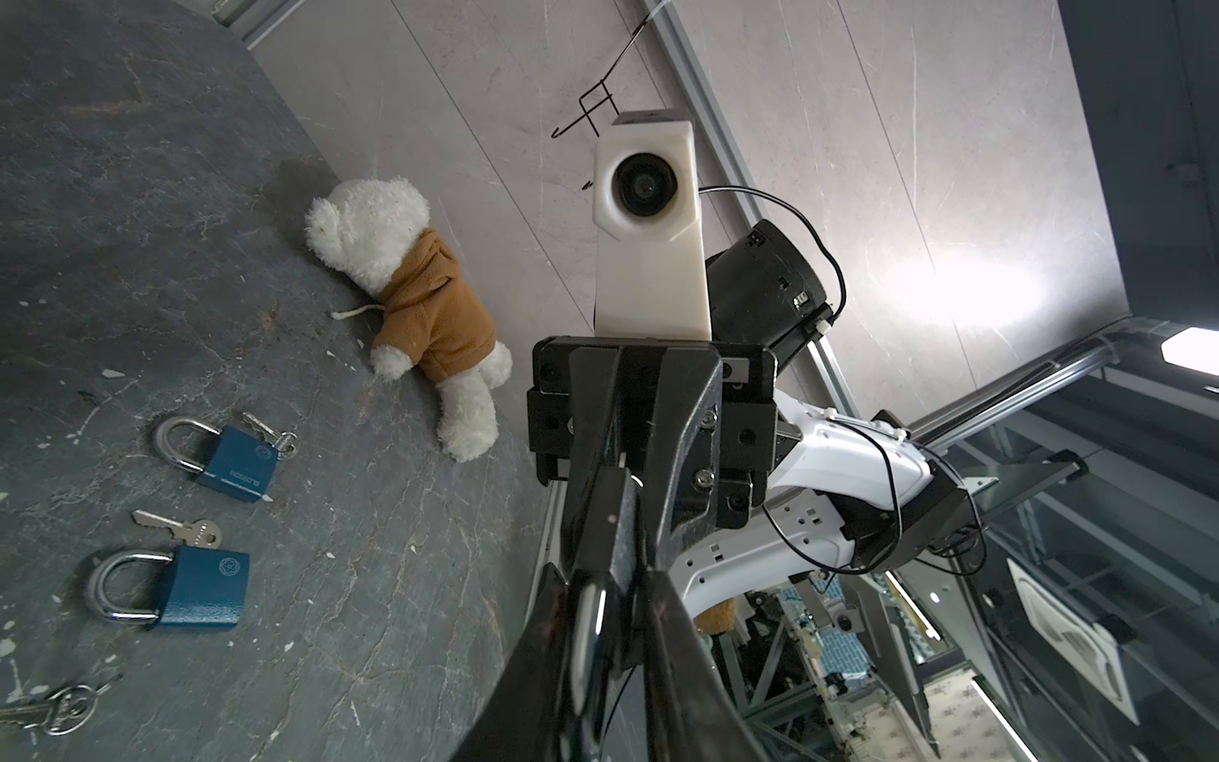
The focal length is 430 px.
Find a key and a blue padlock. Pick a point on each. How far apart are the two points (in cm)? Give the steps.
Key: pixel (197, 533), depth ~ 24.2 cm
Blue padlock: pixel (205, 578), depth ~ 22.4 cm
Gap in the image plane ~ 2.7 cm
Depth gap = 24.2 - 22.4 = 1.8 cm
Total distance = sqrt(gap in the image plane**2 + depth gap**2) = sqrt(2.7**2 + 1.8**2) = 3.2 cm
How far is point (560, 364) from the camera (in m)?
0.172
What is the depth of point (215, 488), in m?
0.259
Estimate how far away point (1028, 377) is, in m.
0.699
